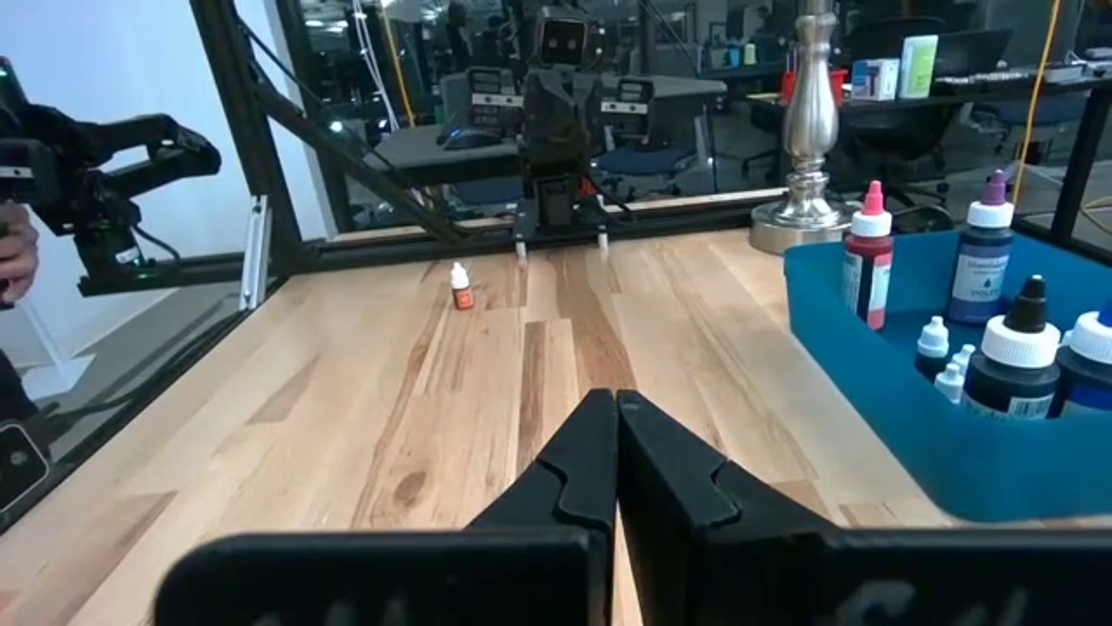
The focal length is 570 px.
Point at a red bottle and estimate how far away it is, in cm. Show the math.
Pixel: (866, 268)
Edges: (846, 253), (892, 256)
Size in the image = √((892 - 846)² + (256 - 253)²) = 46 px
True size ≈ 3.4 cm
Distance = focal length · true size / size in the image = 570 · 3.4 / 46 = 42.1 cm
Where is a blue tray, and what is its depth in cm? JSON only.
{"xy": [1001, 470], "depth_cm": 25.9}
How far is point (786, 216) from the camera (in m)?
0.649
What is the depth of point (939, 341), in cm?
36.8
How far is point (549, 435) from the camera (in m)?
0.383
